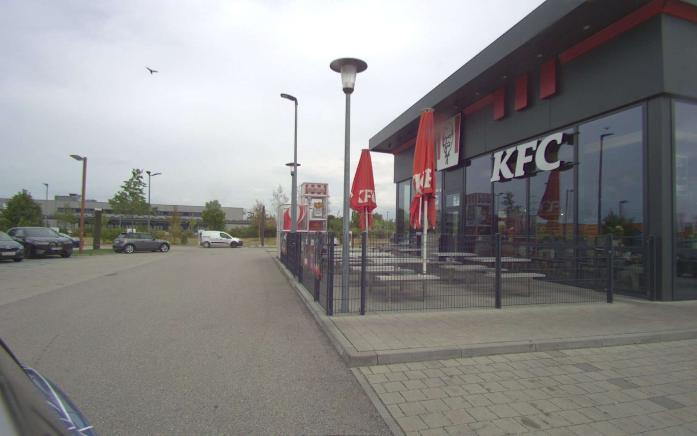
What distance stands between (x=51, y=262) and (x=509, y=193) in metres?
36.6

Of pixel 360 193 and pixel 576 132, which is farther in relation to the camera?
pixel 360 193

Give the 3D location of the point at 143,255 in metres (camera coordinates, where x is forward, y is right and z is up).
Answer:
(24.37, -13.46, -2.52)

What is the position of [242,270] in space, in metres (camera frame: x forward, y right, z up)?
(13.66, -3.81, -1.96)

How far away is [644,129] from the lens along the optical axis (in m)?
7.58

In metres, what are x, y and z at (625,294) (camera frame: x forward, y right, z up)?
(7.61, 5.94, -1.59)

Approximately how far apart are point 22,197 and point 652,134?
54216 mm

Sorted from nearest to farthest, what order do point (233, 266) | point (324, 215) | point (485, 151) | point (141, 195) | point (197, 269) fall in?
1. point (485, 151)
2. point (197, 269)
3. point (233, 266)
4. point (324, 215)
5. point (141, 195)

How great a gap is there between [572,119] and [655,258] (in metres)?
3.76

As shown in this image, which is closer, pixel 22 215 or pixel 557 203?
pixel 557 203

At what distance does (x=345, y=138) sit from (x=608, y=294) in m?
6.69

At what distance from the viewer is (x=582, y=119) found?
29.6 feet

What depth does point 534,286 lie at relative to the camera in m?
8.96

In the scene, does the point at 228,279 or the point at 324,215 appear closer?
the point at 228,279

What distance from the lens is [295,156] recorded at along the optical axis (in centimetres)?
1246

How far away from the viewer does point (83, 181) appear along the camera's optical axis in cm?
2255

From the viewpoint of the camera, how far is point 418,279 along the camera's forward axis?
1041 cm

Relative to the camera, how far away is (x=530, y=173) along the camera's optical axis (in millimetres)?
10752

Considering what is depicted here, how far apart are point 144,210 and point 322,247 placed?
28.0 meters

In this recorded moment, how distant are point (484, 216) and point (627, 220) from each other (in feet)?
97.1

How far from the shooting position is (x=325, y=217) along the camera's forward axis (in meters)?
18.5

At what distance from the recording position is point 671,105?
23.7ft

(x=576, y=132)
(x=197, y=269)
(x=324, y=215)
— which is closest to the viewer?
(x=576, y=132)
